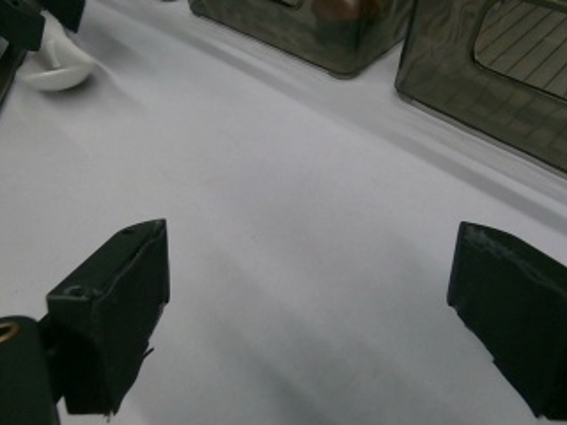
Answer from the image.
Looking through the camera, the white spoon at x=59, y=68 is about 221 mm away.
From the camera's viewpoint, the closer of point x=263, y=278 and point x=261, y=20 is point x=263, y=278.
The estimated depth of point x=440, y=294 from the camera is 140 mm.
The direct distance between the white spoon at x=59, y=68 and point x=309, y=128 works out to 153 mm.
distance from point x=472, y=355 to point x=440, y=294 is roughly 22 mm
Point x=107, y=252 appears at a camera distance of 76 mm.
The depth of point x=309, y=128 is 199 mm.
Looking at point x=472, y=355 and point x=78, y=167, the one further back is point x=78, y=167.
